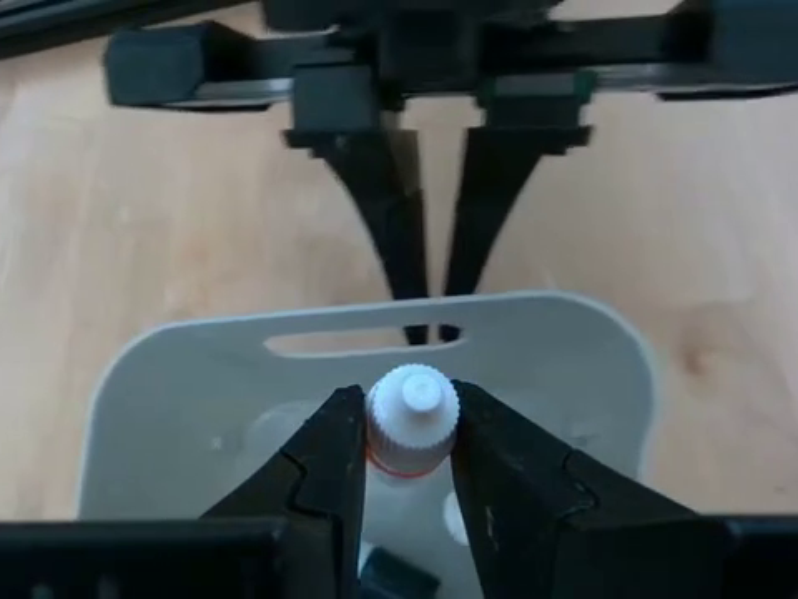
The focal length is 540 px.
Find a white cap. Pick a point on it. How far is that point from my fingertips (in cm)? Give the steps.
Where the fingertips would meet: at (401, 399), depth ≈ 11.0 cm
White cap: at (411, 400), depth ≈ 8.5 cm
Ahead = object depth - fingertip depth = 8.5 - 11.0 = -2.5 cm
Right of the fingertips ≈ -0.1 cm
Down from the fingertips ≈ -0.4 cm
Total distance = √(ahead² + right² + down²) = √((-2.5)² + (-0.1)² + (-0.4)²) = 2.5 cm
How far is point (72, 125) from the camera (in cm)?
28.8
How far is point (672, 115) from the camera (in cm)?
21.1
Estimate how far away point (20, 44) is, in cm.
31.5
